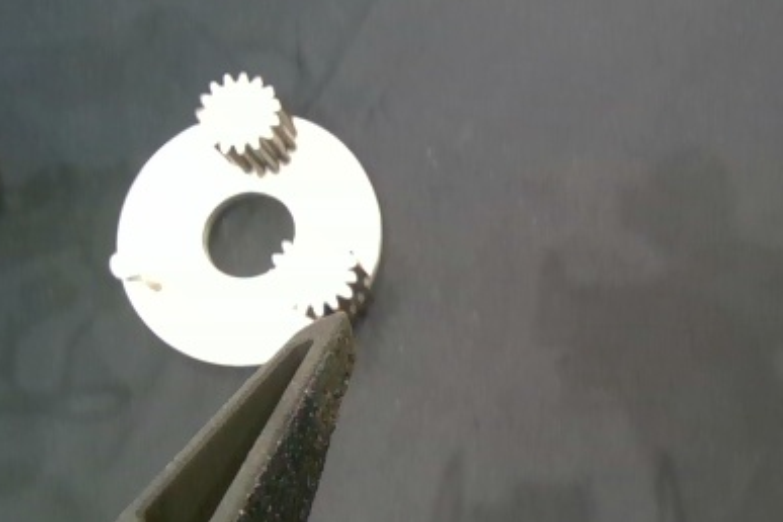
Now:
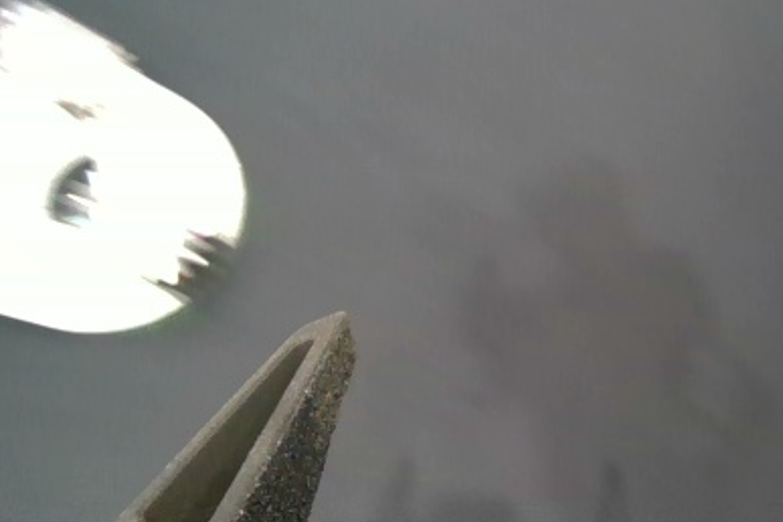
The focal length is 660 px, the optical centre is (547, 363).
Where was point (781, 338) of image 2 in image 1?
out of view
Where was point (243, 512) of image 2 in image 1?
on the gripper
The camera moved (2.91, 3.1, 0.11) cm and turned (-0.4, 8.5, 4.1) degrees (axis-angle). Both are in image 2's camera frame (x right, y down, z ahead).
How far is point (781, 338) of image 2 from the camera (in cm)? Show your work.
Same point in image 1: out of view, so can't triangulate
Depth by eye ≈ 36.3 cm
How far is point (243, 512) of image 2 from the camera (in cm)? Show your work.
Same point in image 1: it moves with the camera, so can't triangulate
Depth by eye ≈ 7.9 cm
